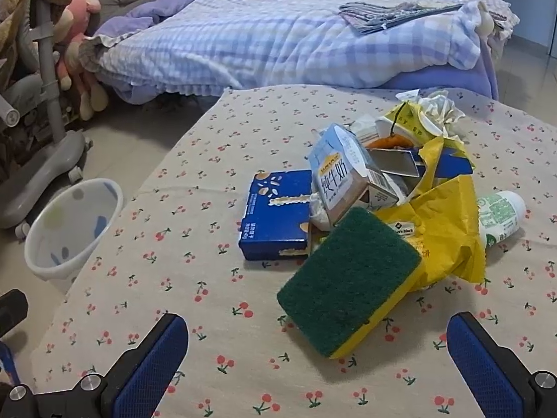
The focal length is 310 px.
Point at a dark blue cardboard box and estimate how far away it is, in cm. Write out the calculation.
Position in the image: (275, 215)
Endpoints: (244, 212), (308, 216)
Size in the image = sqrt((308 - 244)**2 + (216 - 212)**2) = 64 px
True size ~ 5.7 cm
Depth = focal length * true size / size in the image = 310 * 5.7 / 64 = 27.6 cm
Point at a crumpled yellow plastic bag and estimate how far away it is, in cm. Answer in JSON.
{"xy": [452, 220], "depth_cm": 19.6}
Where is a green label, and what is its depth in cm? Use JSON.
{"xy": [500, 215], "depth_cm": 25.0}
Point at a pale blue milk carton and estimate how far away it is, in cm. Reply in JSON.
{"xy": [342, 182], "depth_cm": 24.9}
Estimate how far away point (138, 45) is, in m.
0.878
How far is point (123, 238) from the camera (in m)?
0.296
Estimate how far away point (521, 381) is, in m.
0.063
